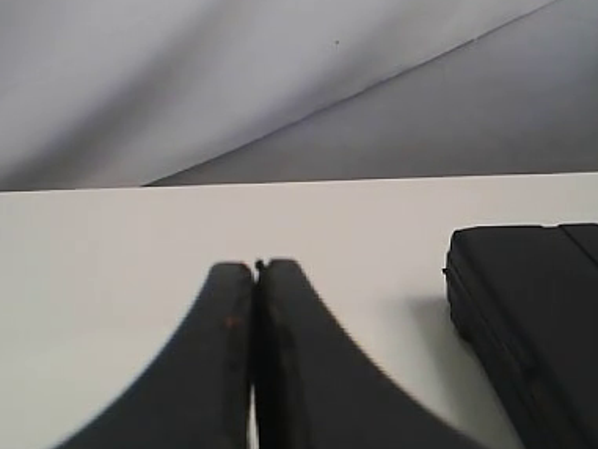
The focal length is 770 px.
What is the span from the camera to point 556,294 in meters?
0.45

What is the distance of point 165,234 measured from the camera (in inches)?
24.48

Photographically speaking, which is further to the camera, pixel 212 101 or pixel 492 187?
pixel 212 101

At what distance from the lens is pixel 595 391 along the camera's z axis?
37.9cm

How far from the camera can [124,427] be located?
0.07m

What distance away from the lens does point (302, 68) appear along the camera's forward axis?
3.029 feet

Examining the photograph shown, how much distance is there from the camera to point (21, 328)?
0.51 metres

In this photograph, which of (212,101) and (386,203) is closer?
(386,203)

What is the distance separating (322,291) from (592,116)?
615mm

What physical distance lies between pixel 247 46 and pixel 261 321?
0.83m

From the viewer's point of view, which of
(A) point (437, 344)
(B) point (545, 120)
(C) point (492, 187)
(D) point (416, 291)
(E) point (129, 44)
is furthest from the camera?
(B) point (545, 120)

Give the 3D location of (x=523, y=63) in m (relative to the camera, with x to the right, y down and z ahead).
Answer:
(0.278, -0.200, 0.967)

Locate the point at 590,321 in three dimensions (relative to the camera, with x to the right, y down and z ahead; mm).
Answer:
(153, 49, 429)

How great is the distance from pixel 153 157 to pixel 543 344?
2.080 ft

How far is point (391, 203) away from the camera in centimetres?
67.8

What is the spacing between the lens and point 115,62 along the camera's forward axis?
0.88 meters

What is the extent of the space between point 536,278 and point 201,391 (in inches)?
16.28

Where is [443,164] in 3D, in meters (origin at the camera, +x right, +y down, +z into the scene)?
(0.188, -0.080, 1.019)

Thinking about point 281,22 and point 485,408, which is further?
point 281,22

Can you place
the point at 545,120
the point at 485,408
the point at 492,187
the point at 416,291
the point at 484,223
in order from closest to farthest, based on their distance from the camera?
the point at 485,408, the point at 416,291, the point at 484,223, the point at 492,187, the point at 545,120

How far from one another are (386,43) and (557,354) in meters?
0.59

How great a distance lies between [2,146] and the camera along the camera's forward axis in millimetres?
909

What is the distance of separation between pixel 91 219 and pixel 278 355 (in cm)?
58.0
